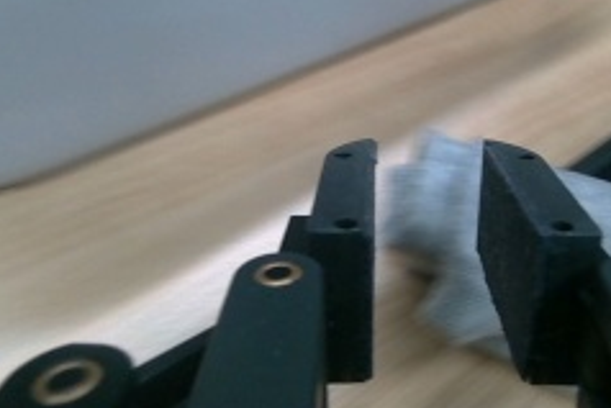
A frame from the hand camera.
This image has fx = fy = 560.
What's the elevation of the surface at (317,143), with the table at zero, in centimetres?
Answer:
about 0.0 cm
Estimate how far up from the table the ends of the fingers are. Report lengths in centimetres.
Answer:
about 4.5 cm
